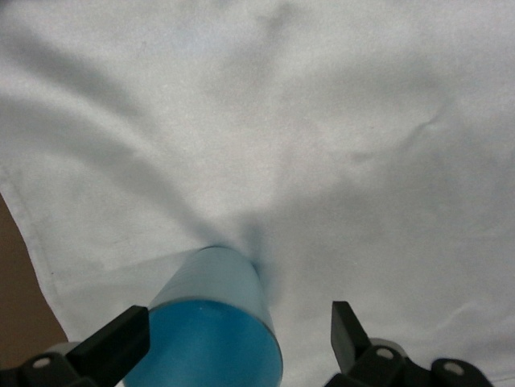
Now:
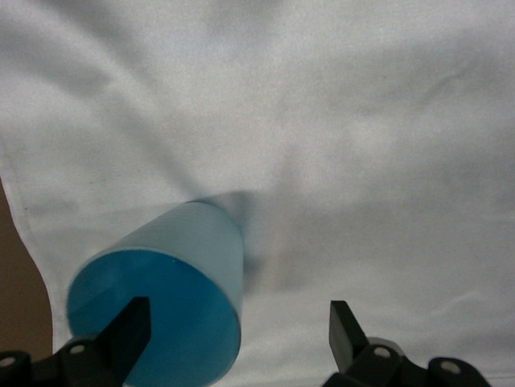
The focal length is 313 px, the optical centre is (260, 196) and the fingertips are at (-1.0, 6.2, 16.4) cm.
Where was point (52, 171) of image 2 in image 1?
[77, 235]
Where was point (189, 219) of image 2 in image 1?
[210, 262]
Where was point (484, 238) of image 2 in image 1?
[472, 254]
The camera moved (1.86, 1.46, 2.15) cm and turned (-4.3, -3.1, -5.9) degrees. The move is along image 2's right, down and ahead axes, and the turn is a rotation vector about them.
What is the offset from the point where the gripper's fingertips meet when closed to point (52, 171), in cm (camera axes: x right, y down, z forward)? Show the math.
In image 1: (77, 235)
Lens distortion: small
Without the rotation = (77, 235) rotated by (4.3, 3.1, 5.9) degrees = (98, 193)
Parallax in x = 98 − 52 = 46 px
Pixels from centre = 98 − 260 = -162 px
Depth = (focal length × move right − pixels from centre × move ahead) ÷ parallax = (313 × 1.86 − (-162) × 2.15) ÷ 46 = (582.18 − (-348.3)) ÷ 46 = 930.48 ÷ 46 = 20.2 cm
Right of the camera = (x − centre x) × depth ÷ focal length = (52 − 260) × 20.2 ÷ 313 = -13.4 cm
Down from the camera = (y − centre y) × depth ÷ focal length = (171 − 196) × 20.2 ÷ 313 = -1.6 cm
Offset = (right, down, depth) − fingertips = (-13.4, -1.6, 20.2) − (-1.0, 6.2, 16.4) = (-12.4, -7.8, 3.8) cm
Between the fingers? no
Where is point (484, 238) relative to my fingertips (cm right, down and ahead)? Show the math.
In image 1: (472, 254)
Lens distortion: small
Without the rotation = (472, 254) rotated by (4.3, 3.1, 5.9) degrees = (488, 255)
Parallax in y = 255 − 238 = 17 px
Pixels from centre = 255 − 196 = 59 px
Depth = (focal length × move down − pixels from centre × move ahead) ÷ parallax = (313 × 1.46 − 59 × 2.15) ÷ 17 = (456.98 − 126.85) ÷ 17 = 330.13 ÷ 17 = 19.4 cm
Right of the camera ≈ 14.1 cm
Down from the camera ≈ 2.6 cm
Offset = (right, down, depth) − fingertips = (14.1, 2.6, 19.4) − (-1.0, 6.2, 16.4) = (15.1, -3.6, 3.0) cm
Between the fingers? no
